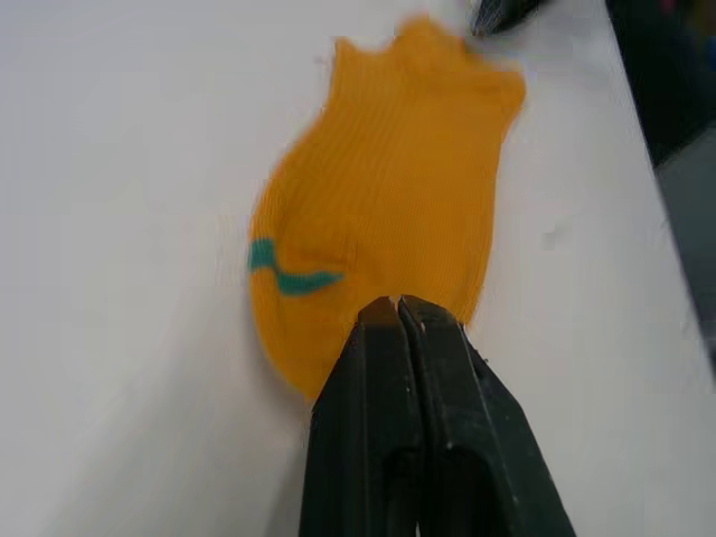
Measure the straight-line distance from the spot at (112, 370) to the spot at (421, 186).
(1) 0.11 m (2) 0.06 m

1

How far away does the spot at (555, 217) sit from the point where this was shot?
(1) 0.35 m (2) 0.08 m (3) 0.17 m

3

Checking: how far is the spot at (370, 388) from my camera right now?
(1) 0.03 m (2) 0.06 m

2

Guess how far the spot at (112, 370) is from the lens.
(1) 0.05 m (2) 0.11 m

2

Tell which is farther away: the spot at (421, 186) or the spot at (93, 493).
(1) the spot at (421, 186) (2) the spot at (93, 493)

1

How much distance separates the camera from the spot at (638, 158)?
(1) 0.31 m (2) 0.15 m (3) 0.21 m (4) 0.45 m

3

